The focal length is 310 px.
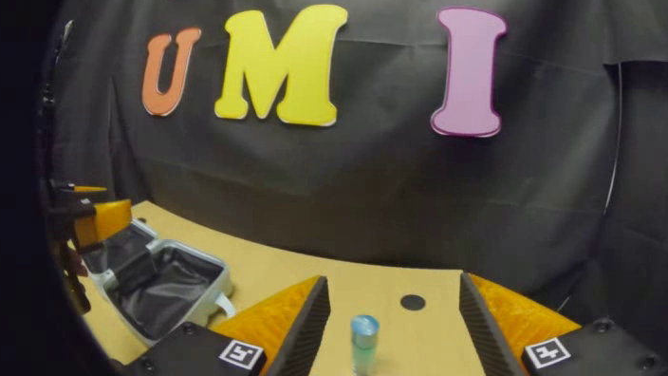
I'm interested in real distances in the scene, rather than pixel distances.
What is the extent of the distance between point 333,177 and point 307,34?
1.350 ft

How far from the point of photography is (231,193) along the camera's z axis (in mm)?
854

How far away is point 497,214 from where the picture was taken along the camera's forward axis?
709mm

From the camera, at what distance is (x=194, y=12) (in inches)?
29.43

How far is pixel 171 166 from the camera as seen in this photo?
87.5 cm

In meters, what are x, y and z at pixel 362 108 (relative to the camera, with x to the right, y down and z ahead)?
(0.065, -0.211, 0.709)

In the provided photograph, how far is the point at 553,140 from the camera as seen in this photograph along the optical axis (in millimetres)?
635

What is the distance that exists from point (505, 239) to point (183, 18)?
1203 millimetres

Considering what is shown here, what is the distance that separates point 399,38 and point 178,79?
25.47 inches

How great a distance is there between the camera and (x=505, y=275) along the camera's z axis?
2.466ft

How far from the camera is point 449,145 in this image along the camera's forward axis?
0.686m

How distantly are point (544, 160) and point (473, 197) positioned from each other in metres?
0.220

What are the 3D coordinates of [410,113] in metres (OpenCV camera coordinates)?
(0.172, -0.195, 0.680)

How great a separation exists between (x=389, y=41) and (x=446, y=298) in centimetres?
69.6

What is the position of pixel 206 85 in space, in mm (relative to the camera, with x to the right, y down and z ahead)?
(-373, -315, 790)

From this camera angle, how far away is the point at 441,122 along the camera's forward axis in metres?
0.672

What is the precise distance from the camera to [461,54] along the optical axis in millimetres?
622

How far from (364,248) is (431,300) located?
9.54 inches
